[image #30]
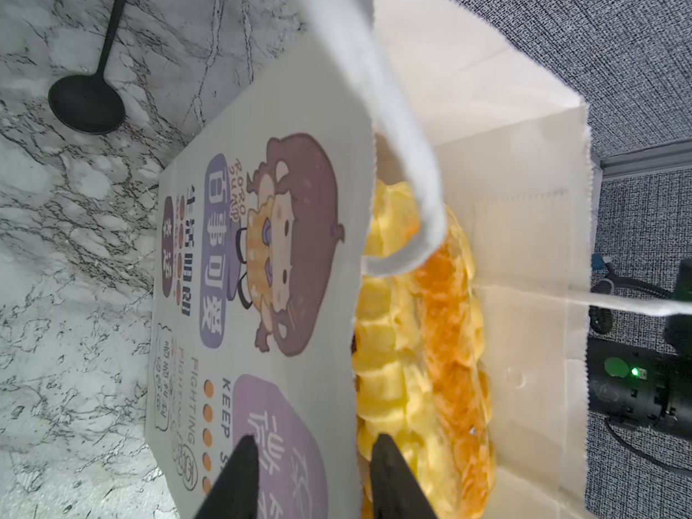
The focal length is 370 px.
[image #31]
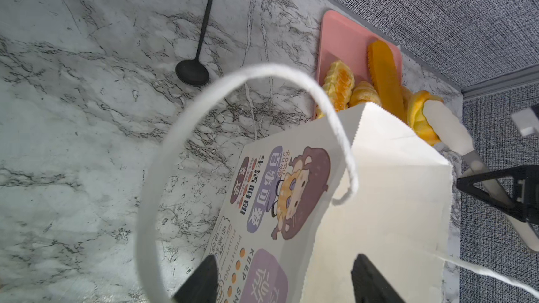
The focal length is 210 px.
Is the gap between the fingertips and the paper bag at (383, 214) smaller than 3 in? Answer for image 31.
No.
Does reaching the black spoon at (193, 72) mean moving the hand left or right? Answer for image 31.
Left.
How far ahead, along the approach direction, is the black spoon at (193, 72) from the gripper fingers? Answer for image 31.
11.5 in.
